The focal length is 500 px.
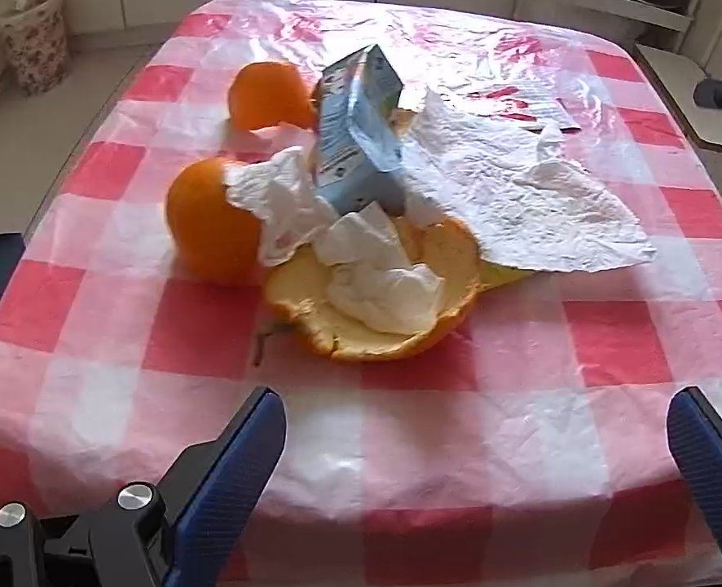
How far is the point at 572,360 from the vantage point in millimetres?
239

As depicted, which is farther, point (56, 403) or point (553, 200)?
point (553, 200)

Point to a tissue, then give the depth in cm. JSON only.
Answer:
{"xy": [380, 279], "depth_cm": 23.9}

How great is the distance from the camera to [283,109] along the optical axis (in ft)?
1.12

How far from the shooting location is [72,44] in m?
1.23

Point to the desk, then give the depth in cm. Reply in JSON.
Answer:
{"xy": [492, 378], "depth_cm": 23.3}

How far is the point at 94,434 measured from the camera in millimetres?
206

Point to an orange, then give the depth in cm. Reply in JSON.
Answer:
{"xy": [213, 222], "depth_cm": 23.7}

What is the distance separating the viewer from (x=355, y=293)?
0.25m

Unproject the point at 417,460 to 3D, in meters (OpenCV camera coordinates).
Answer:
(0.022, 0.072, 0.208)

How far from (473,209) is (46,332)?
258 mm

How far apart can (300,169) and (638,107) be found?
0.37 metres

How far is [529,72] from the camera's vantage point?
0.42m

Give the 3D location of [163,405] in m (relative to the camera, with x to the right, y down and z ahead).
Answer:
(-0.094, 0.052, 0.219)

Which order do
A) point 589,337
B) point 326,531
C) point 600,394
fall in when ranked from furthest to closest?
1. point 589,337
2. point 600,394
3. point 326,531

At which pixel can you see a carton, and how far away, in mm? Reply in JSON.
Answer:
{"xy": [353, 131], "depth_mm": 256}

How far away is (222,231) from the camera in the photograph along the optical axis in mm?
237

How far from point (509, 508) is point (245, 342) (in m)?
0.14

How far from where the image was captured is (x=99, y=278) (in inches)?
10.29

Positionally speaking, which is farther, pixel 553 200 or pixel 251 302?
pixel 553 200

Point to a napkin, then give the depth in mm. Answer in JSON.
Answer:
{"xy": [524, 191], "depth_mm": 307}

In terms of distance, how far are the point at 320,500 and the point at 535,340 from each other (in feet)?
0.44
